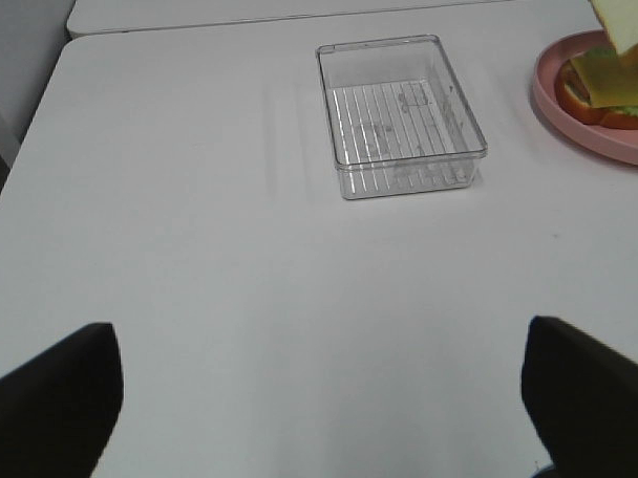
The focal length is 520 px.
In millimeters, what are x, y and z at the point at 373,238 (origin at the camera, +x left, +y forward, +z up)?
(-47, 452, 1)

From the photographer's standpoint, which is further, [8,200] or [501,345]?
[8,200]

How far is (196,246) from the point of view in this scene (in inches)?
17.90

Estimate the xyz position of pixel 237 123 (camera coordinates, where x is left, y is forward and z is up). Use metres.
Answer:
(0.088, 0.557, 0.126)

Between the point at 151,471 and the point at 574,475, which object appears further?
the point at 151,471

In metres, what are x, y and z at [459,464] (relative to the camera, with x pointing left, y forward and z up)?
(-0.088, 0.334, -0.142)

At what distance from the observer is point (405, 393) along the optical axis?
1.195 feet

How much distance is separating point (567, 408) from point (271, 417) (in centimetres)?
28.0

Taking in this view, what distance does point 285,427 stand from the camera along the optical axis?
0.35 metres

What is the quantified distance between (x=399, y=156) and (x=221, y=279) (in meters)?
0.21

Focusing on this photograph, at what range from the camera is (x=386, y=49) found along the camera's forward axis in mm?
563

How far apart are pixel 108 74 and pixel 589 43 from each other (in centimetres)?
56.1

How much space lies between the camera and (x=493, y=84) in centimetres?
57.9

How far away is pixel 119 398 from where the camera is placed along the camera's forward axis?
122mm

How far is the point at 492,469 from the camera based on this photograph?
1.089ft

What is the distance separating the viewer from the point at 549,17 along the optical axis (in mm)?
656

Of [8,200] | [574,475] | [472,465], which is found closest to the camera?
[574,475]

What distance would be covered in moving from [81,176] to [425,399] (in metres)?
0.39

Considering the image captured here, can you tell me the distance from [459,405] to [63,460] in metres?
0.30

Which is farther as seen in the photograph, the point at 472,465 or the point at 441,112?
the point at 441,112

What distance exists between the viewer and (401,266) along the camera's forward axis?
1.415ft

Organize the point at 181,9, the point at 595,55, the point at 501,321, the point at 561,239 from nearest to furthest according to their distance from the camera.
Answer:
the point at 501,321 < the point at 561,239 < the point at 595,55 < the point at 181,9

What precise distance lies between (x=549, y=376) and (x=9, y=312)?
429 millimetres
